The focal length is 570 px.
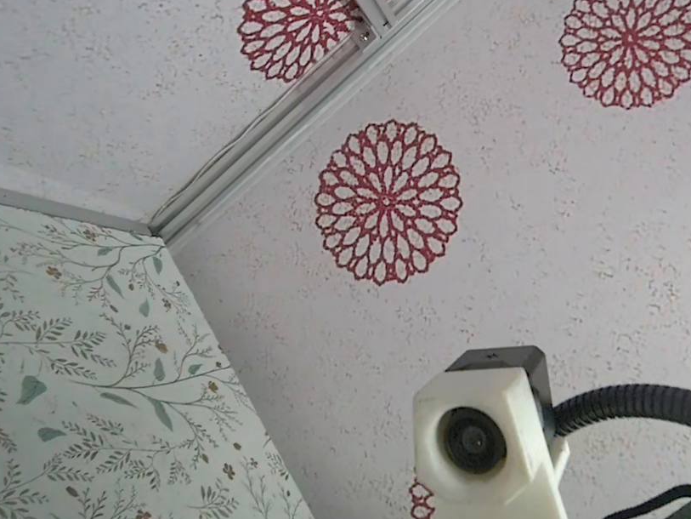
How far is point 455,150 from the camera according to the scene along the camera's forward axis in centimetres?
73.8

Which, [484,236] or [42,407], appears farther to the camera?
[484,236]

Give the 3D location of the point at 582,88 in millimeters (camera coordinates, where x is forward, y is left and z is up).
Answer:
(677, -299, 201)

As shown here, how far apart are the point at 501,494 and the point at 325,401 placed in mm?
628

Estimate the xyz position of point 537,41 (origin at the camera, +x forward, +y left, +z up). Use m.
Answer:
(0.707, -0.250, 0.264)

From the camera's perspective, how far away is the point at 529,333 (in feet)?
2.218

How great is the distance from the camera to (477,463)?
0.545ft

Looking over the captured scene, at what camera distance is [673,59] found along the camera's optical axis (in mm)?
636

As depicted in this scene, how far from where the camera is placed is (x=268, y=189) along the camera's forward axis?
844 mm

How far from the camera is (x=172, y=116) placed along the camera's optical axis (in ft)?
2.445

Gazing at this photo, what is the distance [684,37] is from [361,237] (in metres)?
0.471

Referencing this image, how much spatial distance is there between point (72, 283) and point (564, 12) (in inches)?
25.20

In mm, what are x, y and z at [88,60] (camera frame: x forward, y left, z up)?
(624, 245, 184)

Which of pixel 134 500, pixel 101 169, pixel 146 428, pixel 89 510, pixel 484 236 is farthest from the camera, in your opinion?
pixel 101 169

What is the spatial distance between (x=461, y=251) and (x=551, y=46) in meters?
0.273

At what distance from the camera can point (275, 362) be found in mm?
812

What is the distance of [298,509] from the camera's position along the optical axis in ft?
2.243

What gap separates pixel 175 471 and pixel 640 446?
1.640 feet

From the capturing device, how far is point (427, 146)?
754mm

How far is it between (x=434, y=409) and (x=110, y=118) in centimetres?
63.0

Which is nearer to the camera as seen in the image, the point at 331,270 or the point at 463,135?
the point at 463,135

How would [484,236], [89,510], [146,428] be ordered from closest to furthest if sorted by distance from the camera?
1. [89,510]
2. [146,428]
3. [484,236]

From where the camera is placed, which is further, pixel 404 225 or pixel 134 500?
pixel 404 225
